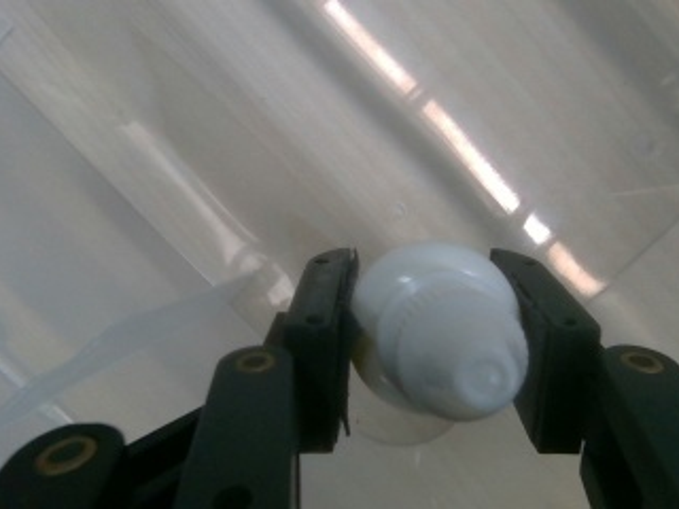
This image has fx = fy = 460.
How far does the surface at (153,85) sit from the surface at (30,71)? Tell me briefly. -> My estimate is 44 millimetres.
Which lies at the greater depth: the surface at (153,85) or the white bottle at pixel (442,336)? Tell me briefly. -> That's the surface at (153,85).
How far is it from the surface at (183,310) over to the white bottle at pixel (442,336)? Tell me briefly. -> Straight line: 130 millimetres.
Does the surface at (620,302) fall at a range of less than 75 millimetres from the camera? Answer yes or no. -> no
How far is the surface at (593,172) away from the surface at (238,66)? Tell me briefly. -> It comes to 131 millimetres.
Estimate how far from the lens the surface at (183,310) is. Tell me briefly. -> Roughly 176 millimetres.
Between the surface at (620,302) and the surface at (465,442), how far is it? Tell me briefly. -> It's about 78 millimetres.
